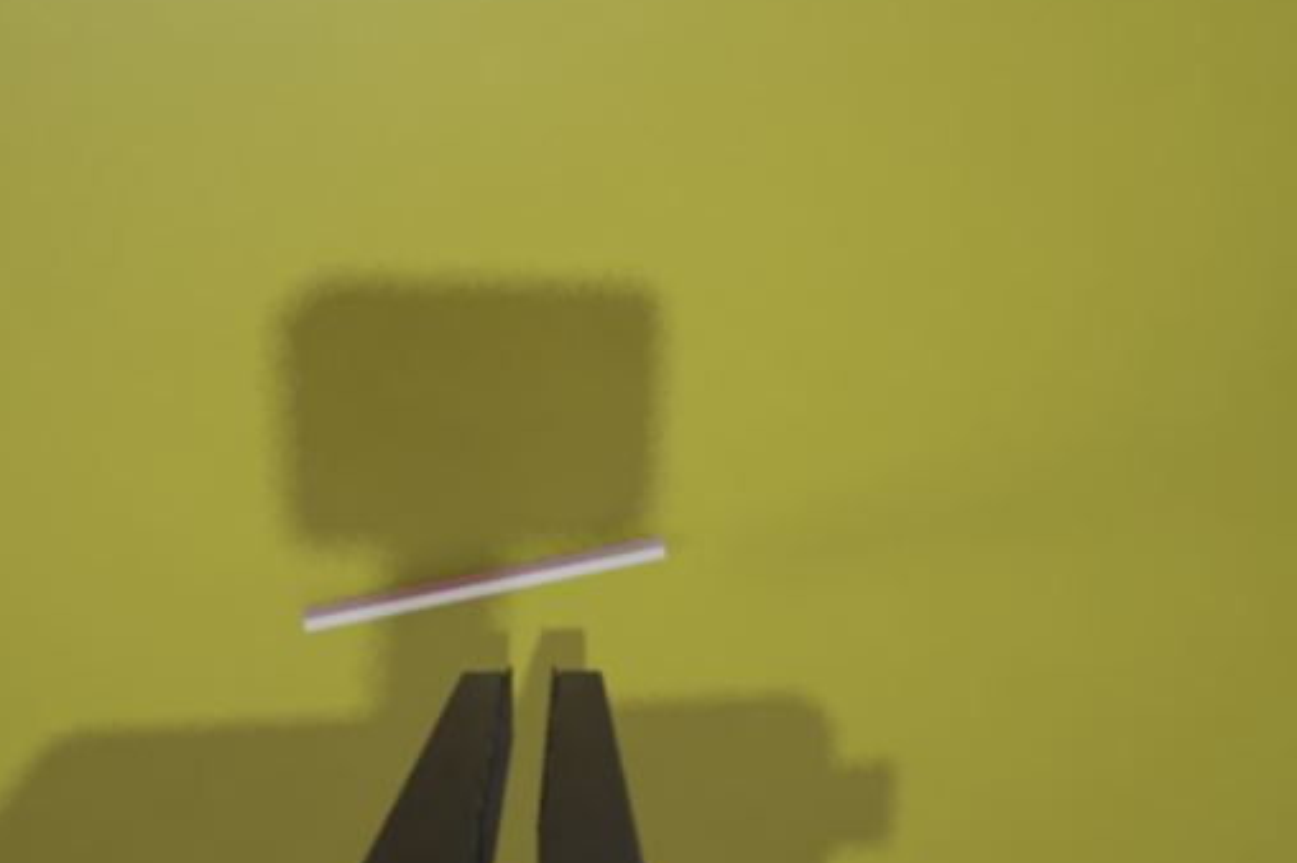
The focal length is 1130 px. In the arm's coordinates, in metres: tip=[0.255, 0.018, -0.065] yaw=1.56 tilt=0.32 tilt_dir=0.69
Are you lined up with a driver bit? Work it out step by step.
Driver bit: at (481, 583)
Going straight down, the gripper lands at: (503, 582)
Error right in the image ≈ -0.004 m
Error up in the image ≈ 0.000 m
Image right, in the arm's axes = (cos(yaw), sin(yaw)) = (cos(1.56), sin(1.56)) = (0.011, 1.000)
Image up, in the arm's axes = (-sin(yaw), cos(yaw)) = (-1.000, 0.011)
Move = error right · image right + error up · image up = -0.004 · (0.011, 1.000) + 0.000 · (-1.000, 0.011) = (0.000, -0.004) m
Target = tip + move = (0.255, 0.018) + (0.000, -0.004) = (0.255, 0.014) m
Length of the move = √(0.000² + (-0.004)²) = 0.004 m
Lined up (within 0.02 m)? 0.004 < 0.02, so yes
